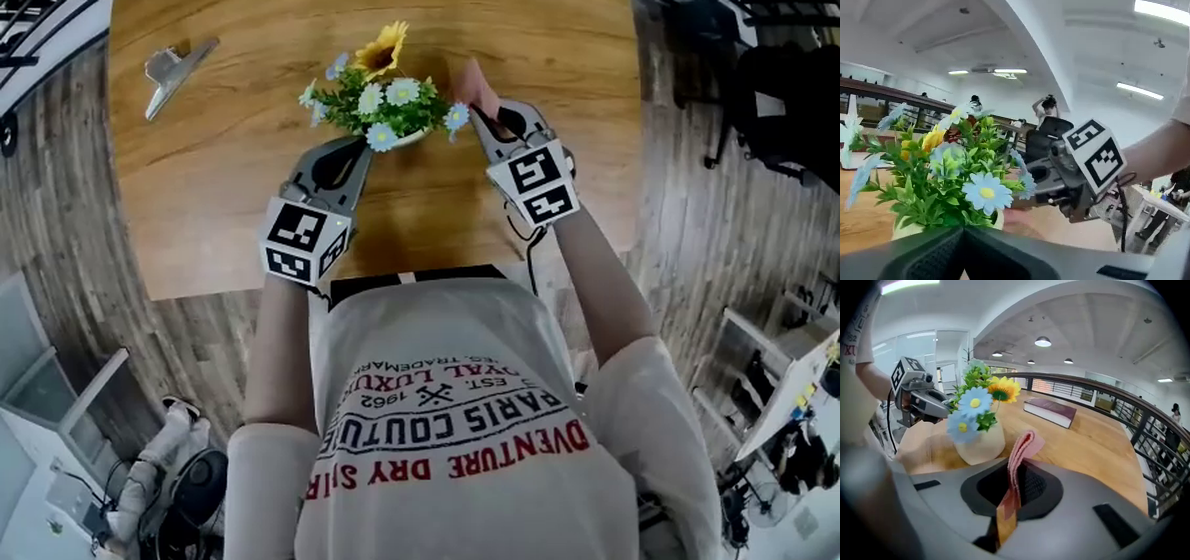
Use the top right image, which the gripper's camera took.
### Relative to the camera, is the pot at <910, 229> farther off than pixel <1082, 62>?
no

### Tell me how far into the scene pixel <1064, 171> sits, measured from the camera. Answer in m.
0.229 metres

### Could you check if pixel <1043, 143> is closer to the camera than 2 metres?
yes

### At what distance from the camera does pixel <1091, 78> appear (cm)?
493.2 centimetres

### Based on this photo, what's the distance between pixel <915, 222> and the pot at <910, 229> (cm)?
0.8 centimetres

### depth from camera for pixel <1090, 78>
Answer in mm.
4964 millimetres

